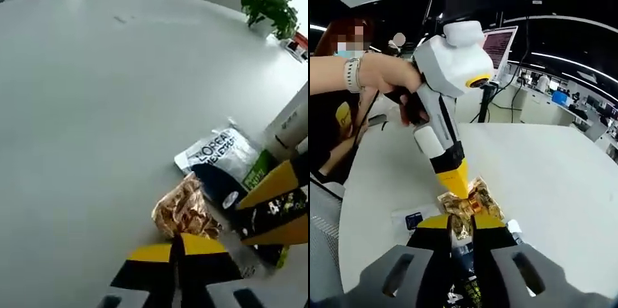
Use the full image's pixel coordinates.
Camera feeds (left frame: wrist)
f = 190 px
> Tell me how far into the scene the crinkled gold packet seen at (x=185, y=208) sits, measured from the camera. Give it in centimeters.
Around 13.0cm
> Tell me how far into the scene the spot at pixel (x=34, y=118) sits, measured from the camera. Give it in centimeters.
Around 16.7cm
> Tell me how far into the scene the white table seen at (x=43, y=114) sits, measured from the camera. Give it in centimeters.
Around 17.2cm
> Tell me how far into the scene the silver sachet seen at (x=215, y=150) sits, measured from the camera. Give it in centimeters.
Around 19.6cm
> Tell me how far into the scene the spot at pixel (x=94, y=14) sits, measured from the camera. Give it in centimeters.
Around 36.2cm
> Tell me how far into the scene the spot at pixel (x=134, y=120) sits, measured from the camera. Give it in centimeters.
Around 19.6cm
